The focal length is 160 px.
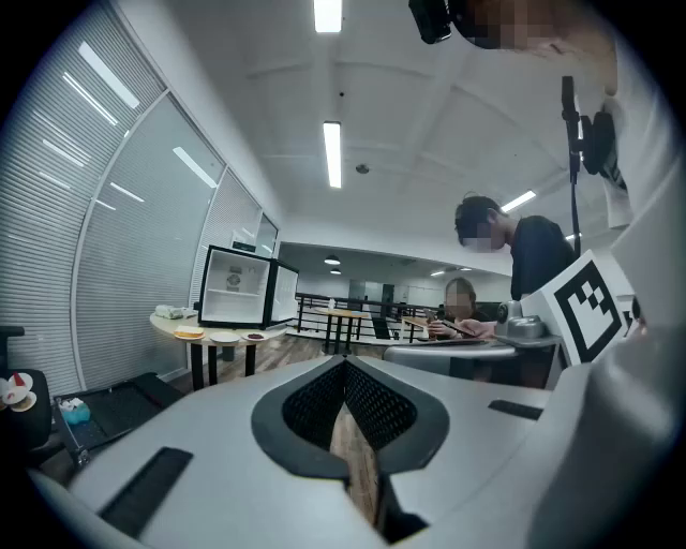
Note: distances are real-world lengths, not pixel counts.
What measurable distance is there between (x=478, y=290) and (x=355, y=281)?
3.831 meters

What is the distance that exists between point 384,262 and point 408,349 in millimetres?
4841

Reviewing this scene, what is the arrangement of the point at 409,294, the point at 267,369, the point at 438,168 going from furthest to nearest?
1. the point at 409,294
2. the point at 438,168
3. the point at 267,369

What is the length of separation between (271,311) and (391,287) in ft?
13.472

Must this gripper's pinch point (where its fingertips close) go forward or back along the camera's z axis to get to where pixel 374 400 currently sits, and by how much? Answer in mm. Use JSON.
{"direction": "back", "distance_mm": 36}

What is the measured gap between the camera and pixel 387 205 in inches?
145.25

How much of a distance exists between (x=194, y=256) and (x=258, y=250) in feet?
5.208

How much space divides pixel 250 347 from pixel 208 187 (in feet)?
5.760

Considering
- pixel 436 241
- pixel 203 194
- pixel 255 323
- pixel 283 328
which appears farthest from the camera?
pixel 436 241

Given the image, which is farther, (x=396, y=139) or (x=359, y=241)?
(x=359, y=241)

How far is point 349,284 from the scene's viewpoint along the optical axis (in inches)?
188.35

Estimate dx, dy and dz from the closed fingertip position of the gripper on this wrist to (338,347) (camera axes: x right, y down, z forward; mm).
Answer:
(-96, 1208, 2673)

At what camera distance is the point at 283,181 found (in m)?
3.210

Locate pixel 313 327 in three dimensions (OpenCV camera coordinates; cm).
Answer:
(-71.5, 120.6, 380.3)

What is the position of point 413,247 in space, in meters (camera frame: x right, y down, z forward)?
(1.670, -0.733, 3.662)

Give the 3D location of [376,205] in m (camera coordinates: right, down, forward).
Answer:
(0.815, -1.759, 3.699)

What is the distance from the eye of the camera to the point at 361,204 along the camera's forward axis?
3.710 m

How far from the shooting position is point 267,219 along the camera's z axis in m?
3.035

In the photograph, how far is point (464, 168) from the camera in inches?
93.78

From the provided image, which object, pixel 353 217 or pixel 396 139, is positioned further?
pixel 353 217

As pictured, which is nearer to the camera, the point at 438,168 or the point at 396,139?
the point at 396,139

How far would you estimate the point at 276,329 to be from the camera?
3.621 feet

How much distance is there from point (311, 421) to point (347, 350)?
3.165 m

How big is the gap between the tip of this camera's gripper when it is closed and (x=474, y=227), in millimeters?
865

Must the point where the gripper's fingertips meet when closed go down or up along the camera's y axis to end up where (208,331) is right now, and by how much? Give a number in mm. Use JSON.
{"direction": "down", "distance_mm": 252}

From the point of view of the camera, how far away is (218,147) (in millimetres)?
1266

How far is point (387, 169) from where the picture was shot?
2.869 meters
